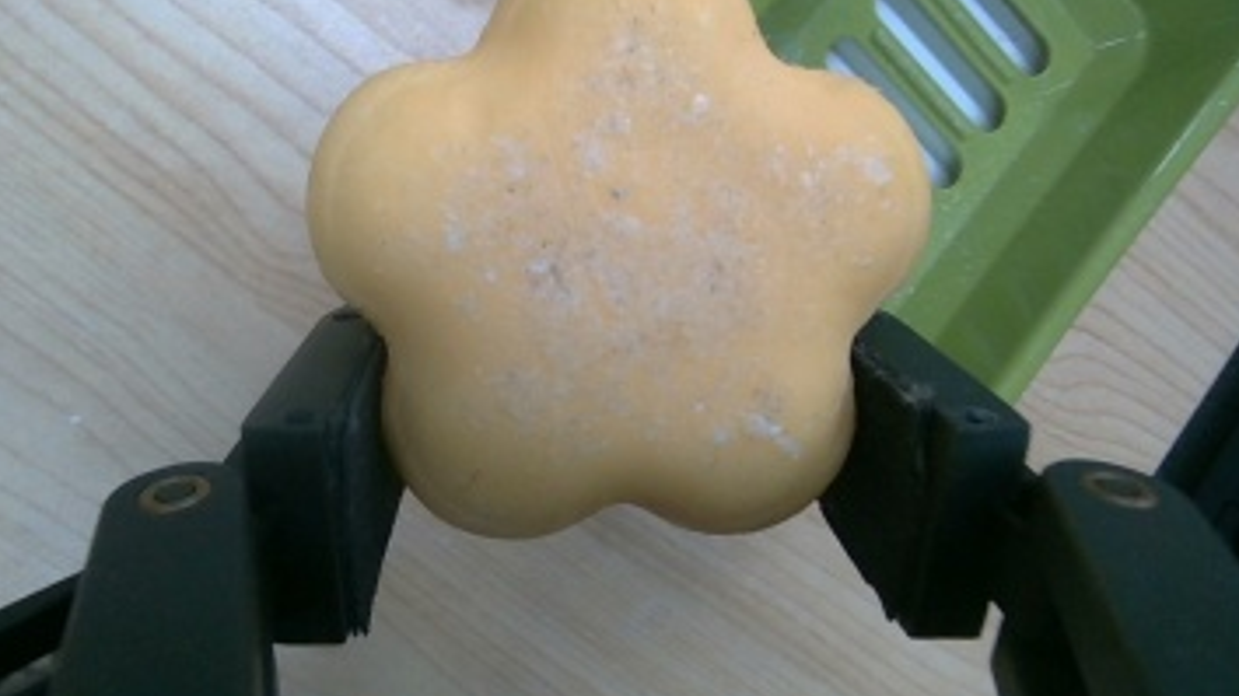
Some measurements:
Which would the camera see as farther away: the orange flower-shaped soap bar at (621, 232) or the green slotted soap dish at (1125, 68)?
=> the green slotted soap dish
Set the gripper width for the orange flower-shaped soap bar at (621, 232): how wide is it? Use mm.
=> 59 mm
